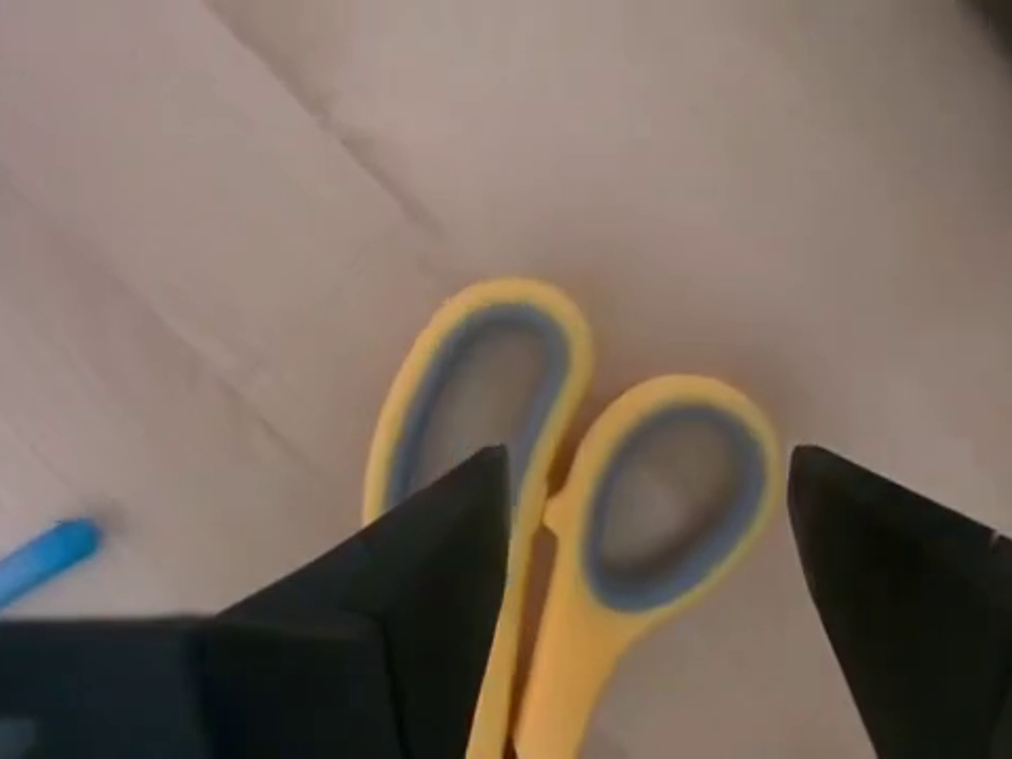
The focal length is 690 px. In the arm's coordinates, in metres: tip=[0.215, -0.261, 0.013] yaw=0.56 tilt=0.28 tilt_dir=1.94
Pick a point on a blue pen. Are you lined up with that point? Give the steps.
Blue pen: pixel (66, 545)
Where the gripper would land: (625, 456)
Error right in the image ≈ -0.113 m
Error up in the image ≈ -0.018 m
Image right, in the arm's axes = (cos(yaw), sin(yaw)) = (cos(0.56), sin(0.56)) = (0.847, 0.531)
Image up, in the arm's axes = (-sin(yaw), cos(yaw)) = (-0.531, 0.847)
Move = error right × image right + error up × image up = -0.113 × (0.847, 0.531) + (-0.018) × (-0.531, 0.847) = (-0.086, -0.075) m
Target = tip + move = (0.215, -0.261) + (-0.086, -0.075) = (0.129, -0.336) m
Distance to move = √((-0.086)² + (-0.075)²) = 0.114 m
Lined up (within 0.02 m)? 0.114 ≥ 0.02, so no
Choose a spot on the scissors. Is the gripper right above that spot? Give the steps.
Scissors: pixel (606, 608)
Where the gripper would land: (625, 456)
Error right in the image ≈ -0.003 m
Error up in the image ≈ -0.033 m
Image right, in the arm's axes = (cos(yaw), sin(yaw)) = (cos(0.56), sin(0.56)) = (0.847, 0.531)
Image up, in the arm's axes = (-sin(yaw), cos(yaw)) = (-0.531, 0.847)
Move = error right × image right + error up × image up = -0.003 × (0.847, 0.531) + (-0.033) × (-0.531, 0.847) = (0.015, -0.030) m
Target = tip + move = (0.215, -0.261) + (0.015, -0.030) = (0.230, -0.291) m
Distance to move = √(0.015² + (-0.030)²) = 0.034 m
Lined up (within 0.02 m)? 0.034 ≥ 0.02, so no
